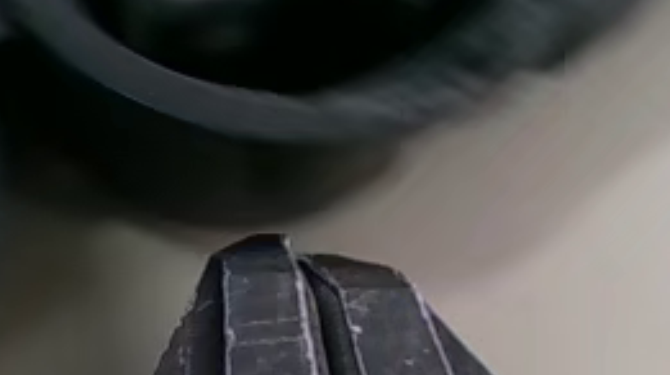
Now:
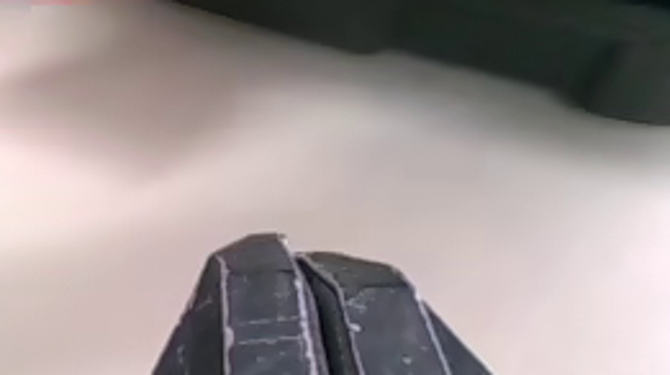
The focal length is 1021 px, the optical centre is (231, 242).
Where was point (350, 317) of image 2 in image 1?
on the gripper
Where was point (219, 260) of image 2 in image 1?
on the gripper
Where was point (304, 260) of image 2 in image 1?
on the gripper
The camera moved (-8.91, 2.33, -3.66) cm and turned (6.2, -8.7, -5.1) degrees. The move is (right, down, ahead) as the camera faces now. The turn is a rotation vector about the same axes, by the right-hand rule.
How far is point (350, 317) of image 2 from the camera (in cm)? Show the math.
Same point in image 1: it moves with the camera, so can't triangulate
Estimated depth ≈ 7.7 cm
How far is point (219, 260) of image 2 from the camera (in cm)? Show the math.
Same point in image 1: it moves with the camera, so can't triangulate
Estimated depth ≈ 8.3 cm
